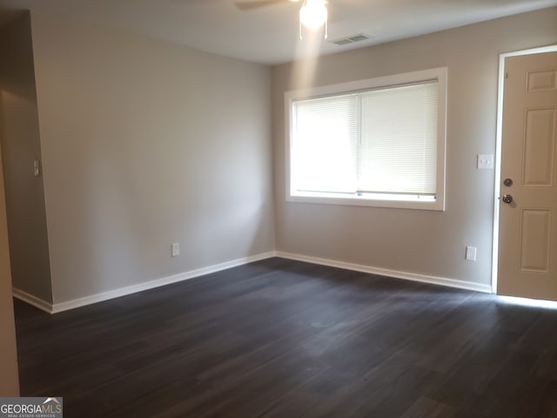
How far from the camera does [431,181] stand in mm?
4254

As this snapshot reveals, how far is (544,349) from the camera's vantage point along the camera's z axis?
9.09ft

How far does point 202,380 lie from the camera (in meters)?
2.48

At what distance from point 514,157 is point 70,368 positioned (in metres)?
3.68

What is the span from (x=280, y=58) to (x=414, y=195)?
7.28 ft

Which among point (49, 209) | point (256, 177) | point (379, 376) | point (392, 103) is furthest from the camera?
point (256, 177)

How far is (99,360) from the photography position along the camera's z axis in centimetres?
275

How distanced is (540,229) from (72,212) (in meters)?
3.95

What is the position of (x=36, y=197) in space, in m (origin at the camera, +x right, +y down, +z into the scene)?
(-2.06, -0.10, 3.65)

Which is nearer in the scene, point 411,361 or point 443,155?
point 411,361

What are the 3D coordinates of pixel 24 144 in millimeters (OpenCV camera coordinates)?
(-2194, -553, 3709)

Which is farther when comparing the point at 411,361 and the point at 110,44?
the point at 110,44

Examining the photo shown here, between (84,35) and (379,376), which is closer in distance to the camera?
(379,376)

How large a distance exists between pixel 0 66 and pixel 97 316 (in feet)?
7.95

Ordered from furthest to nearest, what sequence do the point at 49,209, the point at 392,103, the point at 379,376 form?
1. the point at 392,103
2. the point at 49,209
3. the point at 379,376

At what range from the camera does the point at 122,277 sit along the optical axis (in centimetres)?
409

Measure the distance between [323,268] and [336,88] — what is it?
6.76 feet

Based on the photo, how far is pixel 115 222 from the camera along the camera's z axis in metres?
4.00

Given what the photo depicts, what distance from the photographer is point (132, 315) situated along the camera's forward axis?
3545mm

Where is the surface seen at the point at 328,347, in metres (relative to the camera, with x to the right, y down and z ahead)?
(0.33, 0.93, 2.87)

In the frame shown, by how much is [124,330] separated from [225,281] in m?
1.42

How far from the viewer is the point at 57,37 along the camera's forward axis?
354 centimetres

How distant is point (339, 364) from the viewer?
263 cm
